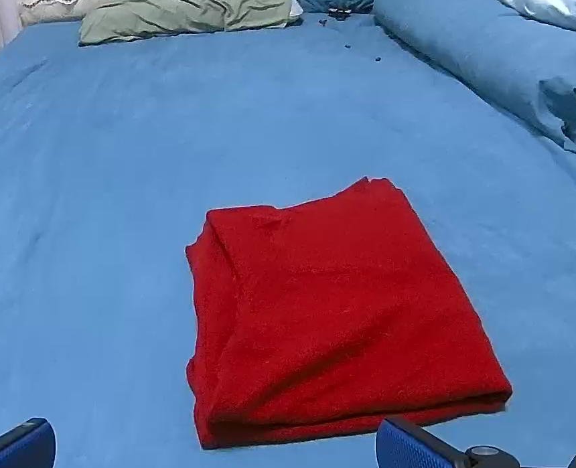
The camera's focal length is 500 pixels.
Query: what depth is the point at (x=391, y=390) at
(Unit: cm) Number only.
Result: 31.0
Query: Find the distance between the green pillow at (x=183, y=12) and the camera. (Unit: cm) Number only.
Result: 131.1
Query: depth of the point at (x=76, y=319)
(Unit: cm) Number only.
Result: 38.3
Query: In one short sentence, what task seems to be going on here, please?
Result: The gripper seems to be folding or handling a piece of cloth.
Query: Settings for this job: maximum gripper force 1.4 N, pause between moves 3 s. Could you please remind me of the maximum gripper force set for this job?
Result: 1.4 N
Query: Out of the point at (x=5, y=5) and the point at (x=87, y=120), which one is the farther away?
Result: point at (x=5, y=5)
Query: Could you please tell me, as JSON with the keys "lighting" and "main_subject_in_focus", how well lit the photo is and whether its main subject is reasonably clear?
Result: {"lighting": "well lit", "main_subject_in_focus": true}
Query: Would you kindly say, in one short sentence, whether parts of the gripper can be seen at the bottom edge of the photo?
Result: Yes, parts of the gripper are visible at the bottom left and bottom right.
